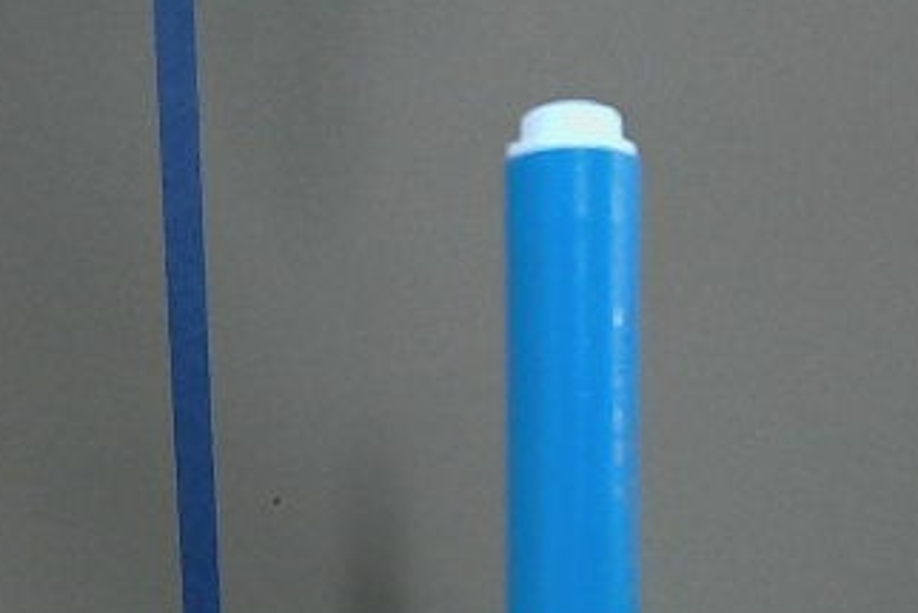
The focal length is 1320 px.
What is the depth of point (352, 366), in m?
0.346
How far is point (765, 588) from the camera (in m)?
0.362
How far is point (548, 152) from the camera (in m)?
0.133
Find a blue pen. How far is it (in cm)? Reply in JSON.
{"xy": [568, 175], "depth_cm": 13.3}
